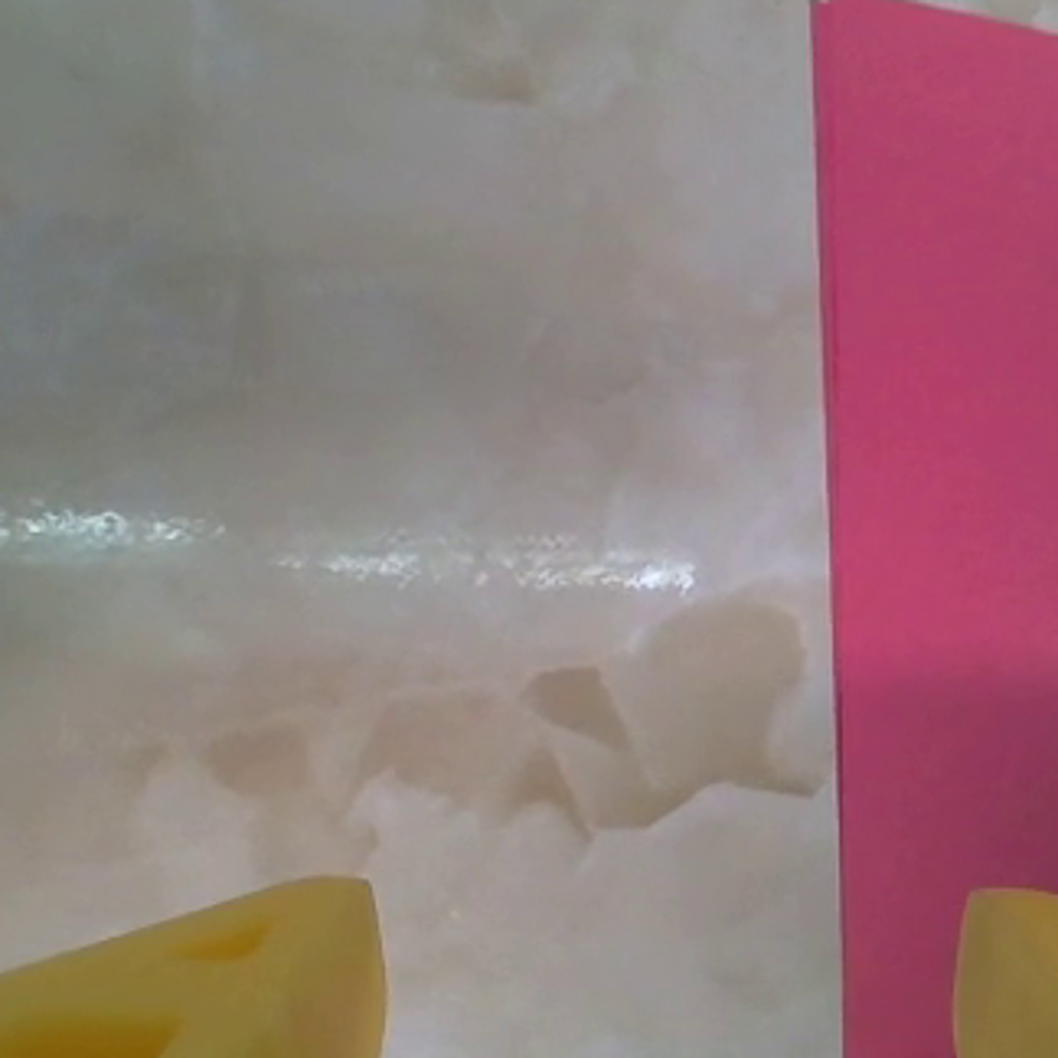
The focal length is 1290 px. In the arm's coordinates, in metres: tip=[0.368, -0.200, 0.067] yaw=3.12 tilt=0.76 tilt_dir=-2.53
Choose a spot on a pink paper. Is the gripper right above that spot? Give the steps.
Pink paper: pixel (1033, 197)
Spot straight below the gripper: (369, 788)
Offset right in the picture ≈ 0.102 m
Offset up in the picture ≈ 0.072 m
Picture right, in the arm's axes = (cos(yaw), sin(yaw)) = (cos(3.12), sin(3.12)) = (-1.000, 0.022)
Picture up, in the arm's axes = (-sin(yaw), cos(yaw)) = (-0.022, -1.000)
Move = offset right × picture right + offset up × picture up = 0.102 × (-1.000, 0.022) + 0.072 × (-0.022, -1.000) = (-0.104, -0.070) m
Target = tip + move = (0.368, -0.200) + (-0.104, -0.070) = (0.264, -0.270) m
Length of the move = √((-0.104)² + (-0.070)²) = 0.125 m
Lined up (within 0.02 m)? 0.125 ≥ 0.02, so no
